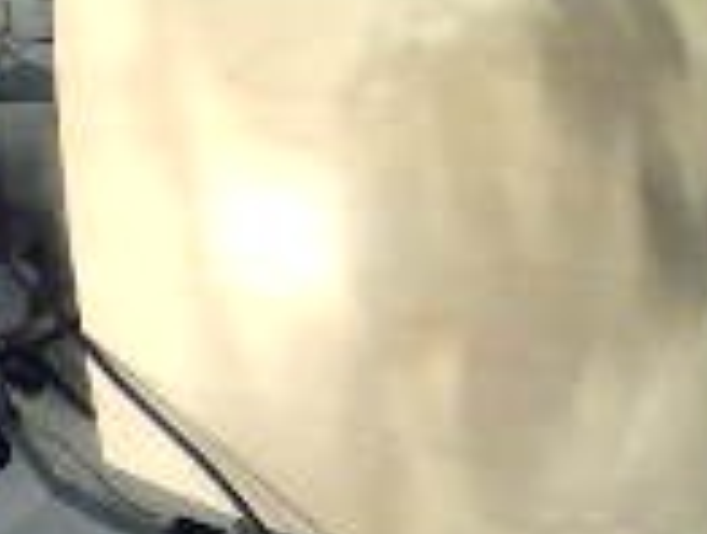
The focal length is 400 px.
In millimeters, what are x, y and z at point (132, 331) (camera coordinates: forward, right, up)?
(195, -119, -34)

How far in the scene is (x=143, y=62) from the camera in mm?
159

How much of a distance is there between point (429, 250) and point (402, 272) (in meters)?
0.01

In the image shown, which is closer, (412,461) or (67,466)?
(412,461)

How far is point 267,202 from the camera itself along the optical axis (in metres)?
0.17

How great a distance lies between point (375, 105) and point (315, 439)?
0.493ft

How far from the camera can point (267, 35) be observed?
0.491 feet

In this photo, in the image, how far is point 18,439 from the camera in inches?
50.26

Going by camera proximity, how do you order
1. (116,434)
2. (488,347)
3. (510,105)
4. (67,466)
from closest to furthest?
(510,105)
(488,347)
(116,434)
(67,466)

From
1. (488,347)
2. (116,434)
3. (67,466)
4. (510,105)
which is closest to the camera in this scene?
(510,105)

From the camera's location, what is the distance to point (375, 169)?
0.16 meters

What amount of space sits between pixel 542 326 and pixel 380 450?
0.293ft

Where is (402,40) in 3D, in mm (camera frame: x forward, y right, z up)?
(144, 22, 81)

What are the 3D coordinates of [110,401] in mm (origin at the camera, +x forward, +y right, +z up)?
(210, -147, -84)

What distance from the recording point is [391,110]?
0.15 metres

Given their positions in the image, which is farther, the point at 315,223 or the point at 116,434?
the point at 116,434

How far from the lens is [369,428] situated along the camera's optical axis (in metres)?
0.18

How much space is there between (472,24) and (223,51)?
96 mm

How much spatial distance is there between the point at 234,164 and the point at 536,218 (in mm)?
118

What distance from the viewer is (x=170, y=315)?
7.38 inches

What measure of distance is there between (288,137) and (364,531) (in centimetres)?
19.9

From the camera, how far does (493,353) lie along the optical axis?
0.538 ft
